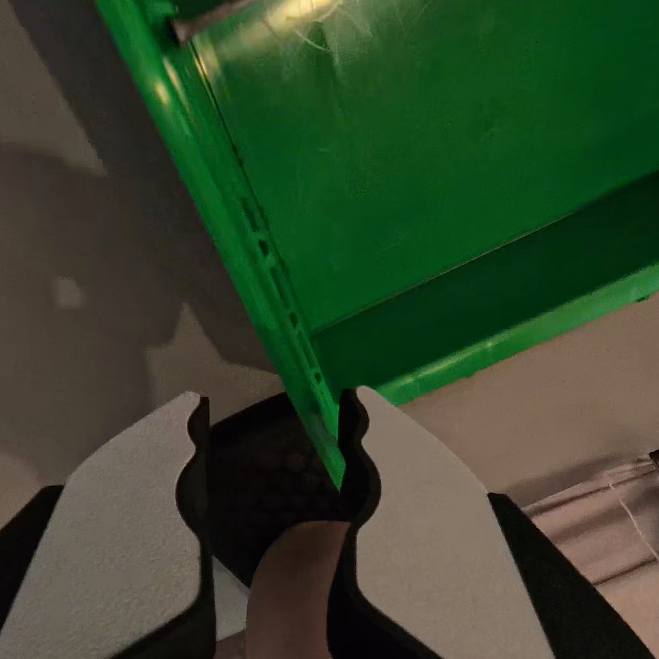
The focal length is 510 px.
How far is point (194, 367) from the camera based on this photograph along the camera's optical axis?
0.764 ft

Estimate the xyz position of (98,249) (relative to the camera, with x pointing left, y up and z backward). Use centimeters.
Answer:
(8.9, 2.8, -19.4)

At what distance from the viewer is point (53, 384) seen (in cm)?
21.4

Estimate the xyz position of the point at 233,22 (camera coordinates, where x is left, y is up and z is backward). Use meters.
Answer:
(0.031, 0.090, -0.176)

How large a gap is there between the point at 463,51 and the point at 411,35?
21 mm

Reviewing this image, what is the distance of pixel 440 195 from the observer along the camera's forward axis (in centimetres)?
22.9

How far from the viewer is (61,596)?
0.062 m

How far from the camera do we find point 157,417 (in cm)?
10.8

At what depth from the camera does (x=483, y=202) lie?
0.236 m

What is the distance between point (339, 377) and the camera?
21.8 centimetres

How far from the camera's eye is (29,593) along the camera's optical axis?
0.204ft

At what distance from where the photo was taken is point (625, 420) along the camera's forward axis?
0.361 meters

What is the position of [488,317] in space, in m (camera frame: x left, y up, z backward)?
(-0.064, 0.001, -0.221)
